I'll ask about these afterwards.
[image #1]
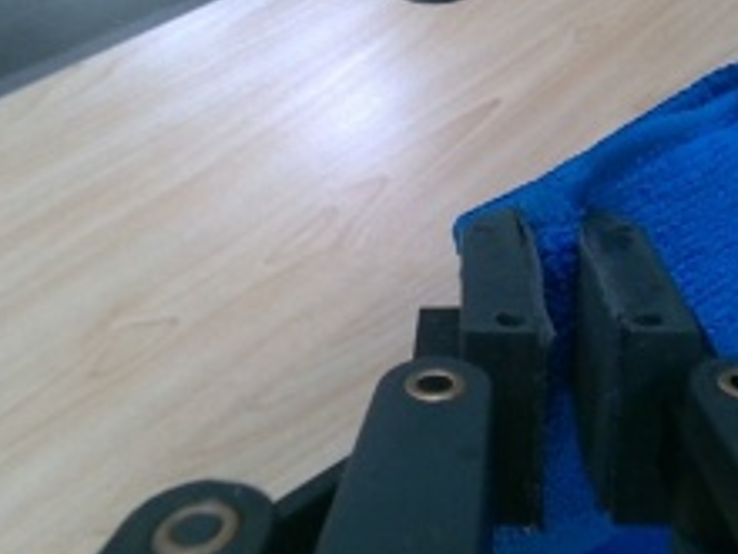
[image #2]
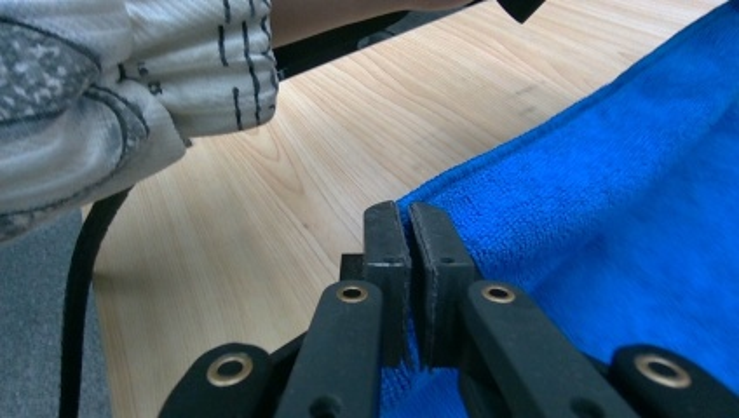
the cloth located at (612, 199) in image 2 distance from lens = 153 millimetres
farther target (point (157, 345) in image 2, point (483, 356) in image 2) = point (157, 345) in image 2
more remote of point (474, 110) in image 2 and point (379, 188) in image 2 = point (474, 110) in image 2
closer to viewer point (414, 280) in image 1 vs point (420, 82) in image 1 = point (414, 280) in image 1
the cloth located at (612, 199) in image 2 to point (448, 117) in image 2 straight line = 148 millimetres
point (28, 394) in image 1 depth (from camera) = 258 millimetres
